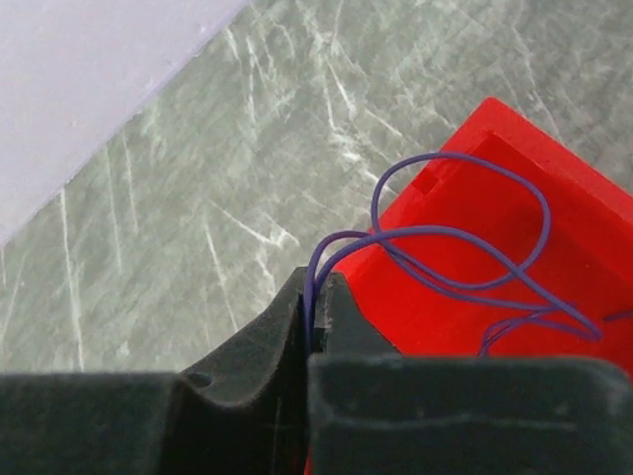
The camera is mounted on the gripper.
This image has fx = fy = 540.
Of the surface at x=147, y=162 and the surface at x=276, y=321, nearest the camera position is the surface at x=276, y=321.
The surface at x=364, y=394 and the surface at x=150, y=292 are three hundred eleven millimetres apart.
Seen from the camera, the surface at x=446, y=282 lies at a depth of two hundred twenty-eight millimetres.
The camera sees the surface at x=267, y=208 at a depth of two hundred ninety-eight millimetres.
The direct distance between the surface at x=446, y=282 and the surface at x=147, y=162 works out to two hundred thirteen millimetres.
